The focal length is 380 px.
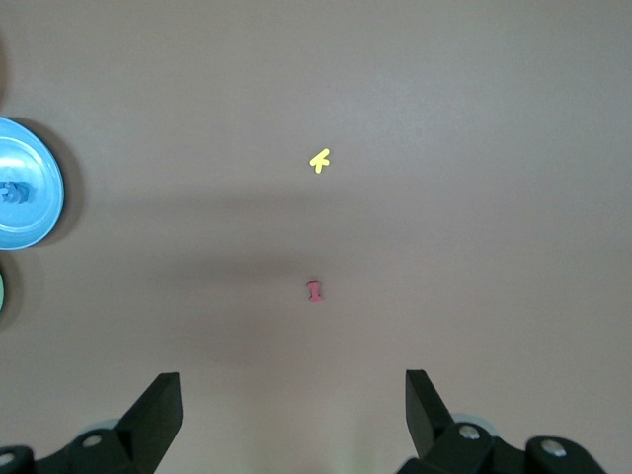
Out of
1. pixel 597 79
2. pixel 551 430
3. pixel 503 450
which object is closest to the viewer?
pixel 503 450

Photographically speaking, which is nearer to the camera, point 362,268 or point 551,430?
point 362,268

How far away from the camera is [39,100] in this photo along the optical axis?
21.93 inches

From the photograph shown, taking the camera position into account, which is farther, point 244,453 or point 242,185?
point 244,453

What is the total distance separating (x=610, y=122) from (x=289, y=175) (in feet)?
1.506

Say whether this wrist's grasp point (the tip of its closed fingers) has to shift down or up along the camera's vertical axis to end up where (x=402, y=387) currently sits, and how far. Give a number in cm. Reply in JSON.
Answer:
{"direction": "down", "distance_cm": 18.9}

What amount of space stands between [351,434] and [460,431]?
2.056ft

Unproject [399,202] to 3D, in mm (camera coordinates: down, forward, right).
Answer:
(-53, 568, 121)

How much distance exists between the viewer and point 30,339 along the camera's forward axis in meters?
0.645

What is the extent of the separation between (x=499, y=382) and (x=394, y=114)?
0.464m

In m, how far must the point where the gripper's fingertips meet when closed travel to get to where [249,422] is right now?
0.573

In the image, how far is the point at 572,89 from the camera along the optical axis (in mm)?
524

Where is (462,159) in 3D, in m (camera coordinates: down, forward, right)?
(-0.114, 0.550, 0.209)

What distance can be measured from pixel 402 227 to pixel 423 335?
181mm

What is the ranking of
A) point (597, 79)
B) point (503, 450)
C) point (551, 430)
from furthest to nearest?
point (551, 430) > point (597, 79) > point (503, 450)

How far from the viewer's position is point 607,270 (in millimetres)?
576

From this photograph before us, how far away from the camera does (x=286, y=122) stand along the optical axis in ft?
1.805

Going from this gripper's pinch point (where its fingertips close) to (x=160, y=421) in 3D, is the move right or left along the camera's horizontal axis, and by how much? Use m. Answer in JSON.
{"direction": "left", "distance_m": 0.043}

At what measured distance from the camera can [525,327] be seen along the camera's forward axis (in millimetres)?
603

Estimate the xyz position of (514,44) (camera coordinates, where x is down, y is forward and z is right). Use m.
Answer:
(-0.263, 0.514, 0.268)

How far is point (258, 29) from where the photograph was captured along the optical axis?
1.720 feet

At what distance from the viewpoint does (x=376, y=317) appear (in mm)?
609

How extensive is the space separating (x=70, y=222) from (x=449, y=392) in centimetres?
67.2

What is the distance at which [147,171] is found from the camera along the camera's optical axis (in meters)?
0.574

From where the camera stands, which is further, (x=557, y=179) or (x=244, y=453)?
(x=244, y=453)

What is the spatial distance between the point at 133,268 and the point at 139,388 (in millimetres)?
219

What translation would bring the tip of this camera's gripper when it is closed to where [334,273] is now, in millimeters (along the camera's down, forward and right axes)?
(-6, 432, 36)
